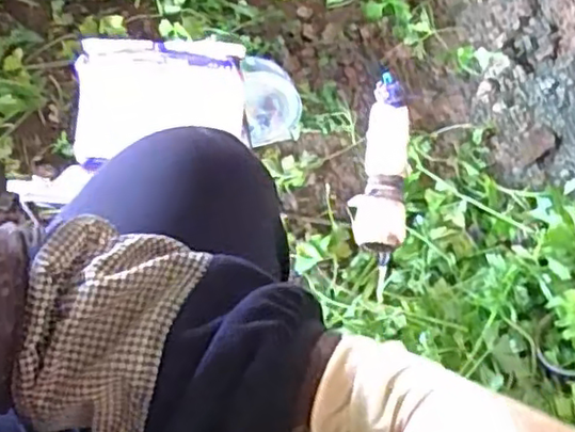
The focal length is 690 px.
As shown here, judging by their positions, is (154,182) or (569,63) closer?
(154,182)

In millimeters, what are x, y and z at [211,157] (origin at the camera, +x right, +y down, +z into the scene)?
(-51, -40, 461)

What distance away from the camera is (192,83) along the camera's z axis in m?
0.735

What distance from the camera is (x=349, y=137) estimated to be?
3.301 ft

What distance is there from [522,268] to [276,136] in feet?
1.186

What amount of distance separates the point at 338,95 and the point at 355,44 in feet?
0.340

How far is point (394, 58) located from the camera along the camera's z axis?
1.080 m

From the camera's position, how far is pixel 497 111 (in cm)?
100.2

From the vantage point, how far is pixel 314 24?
1.136 metres

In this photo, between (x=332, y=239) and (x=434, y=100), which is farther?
(x=434, y=100)

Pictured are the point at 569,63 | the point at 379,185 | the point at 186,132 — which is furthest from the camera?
the point at 569,63

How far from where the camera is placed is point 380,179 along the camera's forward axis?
0.695 m

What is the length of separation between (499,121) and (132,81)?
0.537 metres

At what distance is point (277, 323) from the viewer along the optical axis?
1.035 feet

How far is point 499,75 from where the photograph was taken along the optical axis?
1022mm

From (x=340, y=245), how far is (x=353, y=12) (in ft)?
1.490

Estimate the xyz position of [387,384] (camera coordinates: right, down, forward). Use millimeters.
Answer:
(43, 72, 301)

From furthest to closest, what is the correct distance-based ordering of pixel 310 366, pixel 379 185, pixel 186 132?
pixel 379 185
pixel 186 132
pixel 310 366

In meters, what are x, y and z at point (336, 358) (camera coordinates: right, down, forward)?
(0.021, 0.063, 0.309)

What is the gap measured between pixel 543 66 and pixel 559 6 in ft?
0.355

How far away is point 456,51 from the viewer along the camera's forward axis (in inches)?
42.37

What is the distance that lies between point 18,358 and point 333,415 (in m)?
0.146

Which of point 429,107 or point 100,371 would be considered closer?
point 100,371
